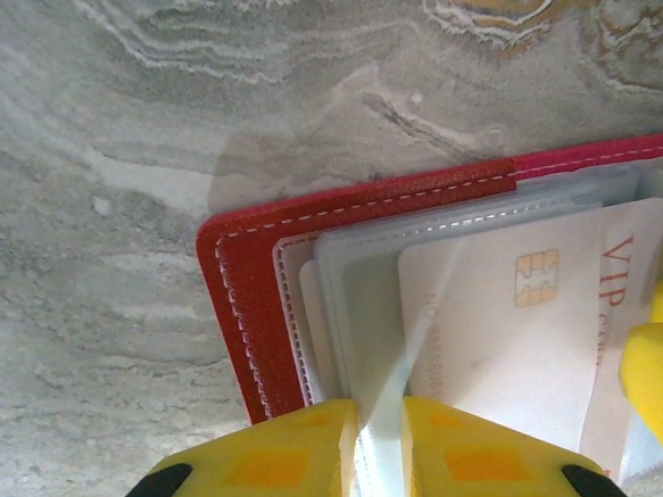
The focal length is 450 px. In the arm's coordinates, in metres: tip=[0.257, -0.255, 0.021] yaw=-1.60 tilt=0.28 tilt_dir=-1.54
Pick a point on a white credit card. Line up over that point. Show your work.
White credit card: pixel (512, 321)
Spot straight below the gripper: (375, 420)
Offset right in the picture ≈ 0.028 m
Offset up in the picture ≈ 0.021 m
Picture right, in the arm's axes = (cos(yaw), sin(yaw)) = (cos(-1.60), sin(-1.60)) = (-0.029, -1.000)
Picture up, in the arm's axes = (-sin(yaw), cos(yaw)) = (1.000, -0.029)
Move = offset right * picture right + offset up * picture up = 0.028 * (-0.029, -1.000) + 0.021 * (1.000, -0.029) = (0.020, -0.029) m
New position = tip + move = (0.257, -0.255) + (0.020, -0.029) = (0.277, -0.284) m
Length of the move = sqrt(0.020^2 + (-0.029)^2) = 0.035 m
Lined up to begin with (within 0.02 m)? 0.035 >= 0.02, so no
